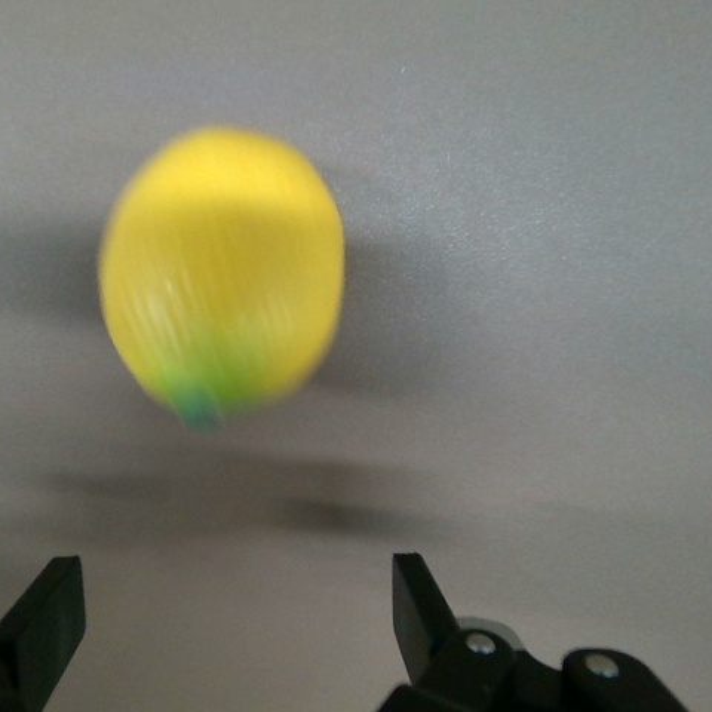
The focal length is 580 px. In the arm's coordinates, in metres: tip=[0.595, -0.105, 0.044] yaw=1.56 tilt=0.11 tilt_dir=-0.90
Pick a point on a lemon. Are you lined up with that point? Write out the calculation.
Lemon: at (223, 272)
Where the gripper would land: (255, 502)
Error right in the picture ≈ 0.000 m
Error up in the picture ≈ 0.084 m
Picture right, in the arm's axes = (cos(yaw), sin(yaw)) = (cos(1.56), sin(1.56)) = (0.011, 1.000)
Picture up, in the arm's axes = (-sin(yaw), cos(yaw)) = (-1.000, 0.011)
Move = error right × picture right + error up × picture up = 0.000 × (0.011, 1.000) + 0.084 × (-1.000, 0.011) = (-0.084, 0.001) m
Target = tip + move = (0.595, -0.105) + (-0.084, 0.001) = (0.511, -0.104) m
Distance to move = √((-0.084)² + 0.001²) = 0.084 m
Lined up (within 0.02 m)? 0.084 ≥ 0.02, so no
